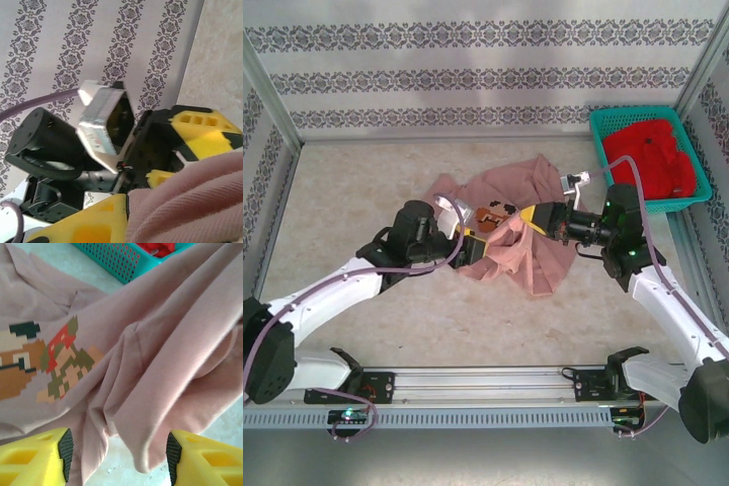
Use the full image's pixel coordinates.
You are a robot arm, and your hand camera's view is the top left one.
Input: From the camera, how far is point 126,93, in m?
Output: about 0.211 meters
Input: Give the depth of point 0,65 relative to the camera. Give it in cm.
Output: about 71.0 centimeters
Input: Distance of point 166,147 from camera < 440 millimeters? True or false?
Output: true
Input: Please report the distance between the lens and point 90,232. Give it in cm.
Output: about 7.3 centimeters
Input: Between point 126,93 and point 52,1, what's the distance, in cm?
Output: about 61.9 centimeters
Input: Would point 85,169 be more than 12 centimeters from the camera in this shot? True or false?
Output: true
